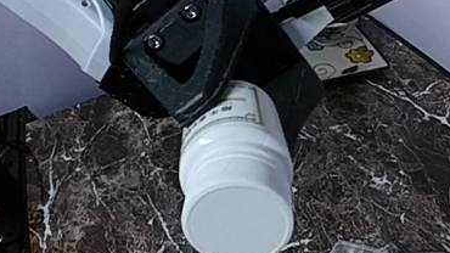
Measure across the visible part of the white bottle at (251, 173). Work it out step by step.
Real span ≈ 3.1 cm
Edge pixels: (179, 173), (292, 173)
Span in the image = 292 − 179 = 113 px
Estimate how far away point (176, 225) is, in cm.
49.1
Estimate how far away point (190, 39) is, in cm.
18.1
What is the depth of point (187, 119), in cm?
12.9
